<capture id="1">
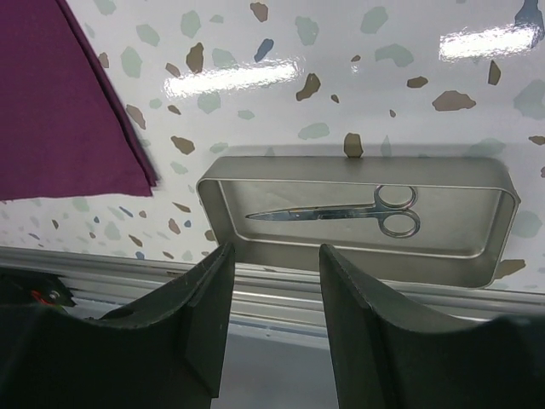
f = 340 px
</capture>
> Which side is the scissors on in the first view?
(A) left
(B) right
B
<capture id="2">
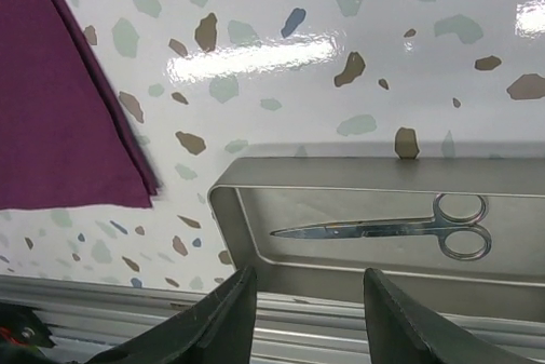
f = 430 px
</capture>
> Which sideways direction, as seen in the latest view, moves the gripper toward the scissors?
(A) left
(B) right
B
